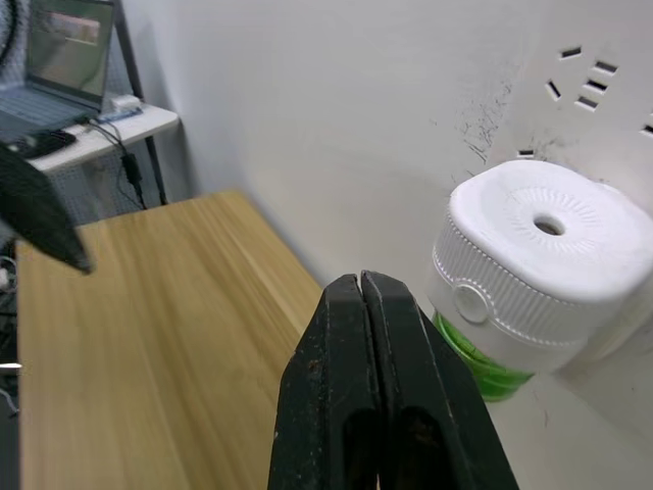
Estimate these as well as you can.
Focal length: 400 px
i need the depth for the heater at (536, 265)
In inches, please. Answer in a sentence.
The distance from the camera to the heater at (536, 265) is 4.0in.
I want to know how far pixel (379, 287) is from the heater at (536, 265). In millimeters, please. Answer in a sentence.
A straight line from pixel (379, 287) to the heater at (536, 265) would be 48mm long.
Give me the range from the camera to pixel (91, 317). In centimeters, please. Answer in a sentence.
Looking through the camera, pixel (91, 317) is about 40.4cm away.
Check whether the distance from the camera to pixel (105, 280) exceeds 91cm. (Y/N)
N
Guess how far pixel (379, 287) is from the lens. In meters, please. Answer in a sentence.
The range from the camera to pixel (379, 287) is 0.081m.
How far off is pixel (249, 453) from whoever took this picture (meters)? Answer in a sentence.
Pixel (249, 453) appears at a camera distance of 0.300m.
